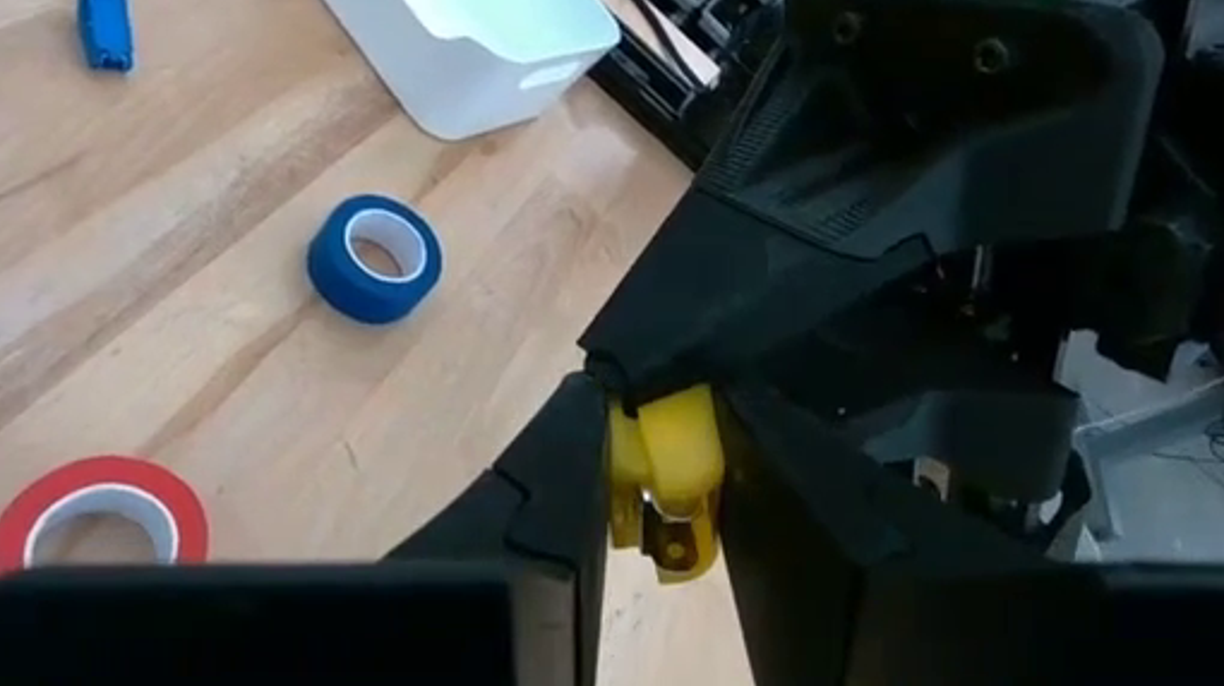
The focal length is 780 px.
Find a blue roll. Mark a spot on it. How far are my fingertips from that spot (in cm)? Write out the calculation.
Where the fingertips would meet: pixel (655, 401), depth ≈ 10.9 cm
Blue roll: pixel (375, 298), depth ≈ 36.5 cm
Forward = object depth - fingertip depth = 36.5 - 10.9 = 25.6 cm
Right of the fingertips ≈ -10.7 cm
Down from the fingertips ≈ -0.5 cm
Straight-line distance = √(forward² + right² + down²) = √(25.6² + (-10.7)² + (-0.5)²) = 27.8 cm
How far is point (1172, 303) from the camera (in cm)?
12.9
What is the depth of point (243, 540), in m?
0.293
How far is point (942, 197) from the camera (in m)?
0.112
